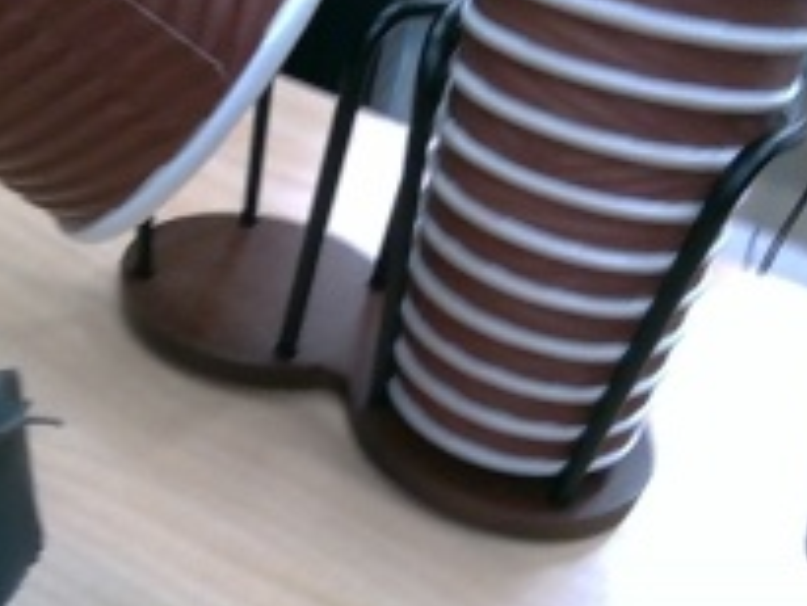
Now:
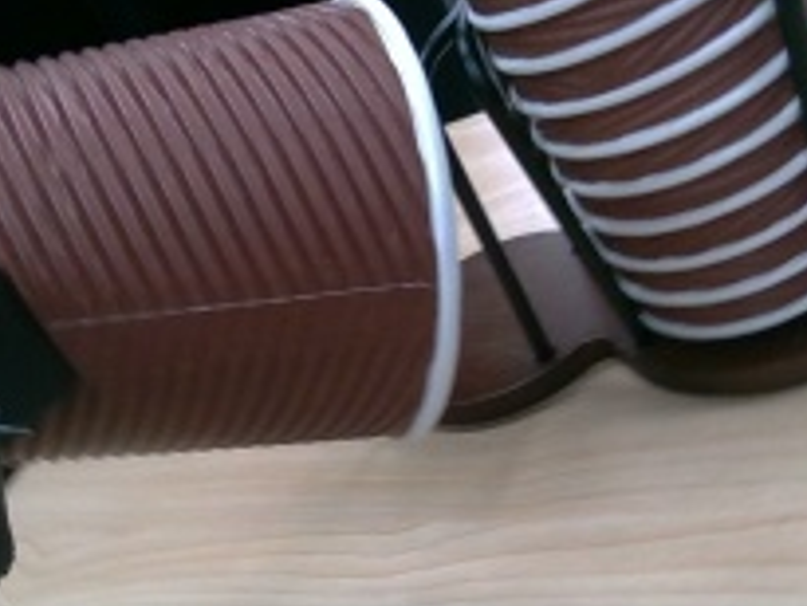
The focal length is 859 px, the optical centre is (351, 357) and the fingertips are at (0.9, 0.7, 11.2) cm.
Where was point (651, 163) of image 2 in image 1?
[506, 259]
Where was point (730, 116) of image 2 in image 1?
[595, 273]
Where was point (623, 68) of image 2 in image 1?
[553, 163]
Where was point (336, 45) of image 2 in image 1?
out of view
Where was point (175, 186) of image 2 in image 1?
out of view
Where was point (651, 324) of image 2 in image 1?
[393, 392]
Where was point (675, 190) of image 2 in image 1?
[504, 297]
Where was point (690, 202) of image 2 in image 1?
[507, 316]
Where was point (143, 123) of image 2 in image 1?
out of view
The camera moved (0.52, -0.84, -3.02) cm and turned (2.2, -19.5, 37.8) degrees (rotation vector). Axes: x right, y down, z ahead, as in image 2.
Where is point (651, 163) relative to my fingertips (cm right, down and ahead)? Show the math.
In image 1: (506, 259)
Lens distortion: small
Corrected for the turn = (506, 259) rotated by (-2.2, 19.5, -37.8) degrees = (718, 99)
Disparity in x = 718 − 651 = 67 px
Pixels from centre = 718 − 351 = 367 px
Depth = (focal length × move right − pixels from centre × move ahead) / disparity = (859 × 0.52 − 367 × (-3.02)) / 67 = (446.68 − (-1108.34)) / 67 = 1555.02 / 67 = 23.2 cm
Right of the camera = (x − centre x) × depth / focal length = (651 − 351) × 23.2 / 859 = 8.1 cm
Down from the camera = (y − centre y) × depth / focal length = (163 − 357) × 23.2 / 859 = -5.2 cm
Offset = (right, down, depth) − fingertips = (8.1, -5.2, 23.2) − (0.9, 0.7, 11.2) = (7.2, -5.9, 12.0) cm
Between the fingers? no
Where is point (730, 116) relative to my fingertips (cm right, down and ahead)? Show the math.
In image 1: (595, 273)
Lens distortion: small
Corrected for the turn = (595, 273) rotated by (-2.2, 19.5, -37.8) degrees = (816, 40)
Disparity in x = 816 − 730 = 86 px
Pixels from centre = 816 − 351 = 465 px
Depth = (focal length × move right − pixels from centre × move ahead) / disparity = (859 × 0.52 − 465 × (-3.02)) / 86 = (446.68 − (-1404.3)) / 86 = 1850.98 / 86 = 21.5 cm
Right of the camera = (x − centre x) × depth / focal length = (730 − 351) × 21.5 / 859 = 9.5 cm
Down from the camera = (y − centre y) × depth / focal length = (116 − 357) × 21.5 / 859 = -6.0 cm
Offset = (right, down, depth) − fingertips = (9.5, -6.0, 21.5) − (0.9, 0.7, 11.2) = (8.6, -6.7, 10.3) cm
Between the fingers? no
